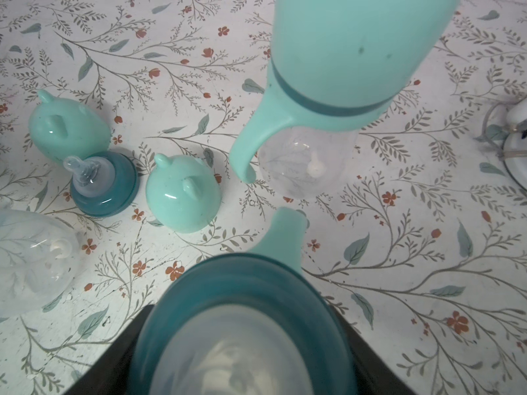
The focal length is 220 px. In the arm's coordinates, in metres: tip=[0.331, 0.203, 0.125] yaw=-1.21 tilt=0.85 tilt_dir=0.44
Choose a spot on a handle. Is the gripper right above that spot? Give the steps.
Handle: pixel (271, 118)
Where the gripper would land: (250, 303)
Offset right in the image ~ 0.016 m
Offset up in the image ~ 0.091 m
Image right, in the arm's axes = (cos(yaw), sin(yaw)) = (cos(-1.21), sin(-1.21)) = (0.353, -0.936)
Image up, in the arm's axes = (-sin(yaw), cos(yaw)) = (0.936, 0.353)
Move = offset right * image right + offset up * image up = 0.016 * (0.353, -0.936) + 0.091 * (0.936, 0.353) = (0.091, 0.017) m
Goal = tip + move = (0.331, 0.203) + (0.091, 0.017) = (0.422, 0.220) m
Length of the move = sqrt(0.091**2 + 0.017**2) = 0.093 m
Lined up (within 0.02 m)? 0.093 >= 0.02, so no
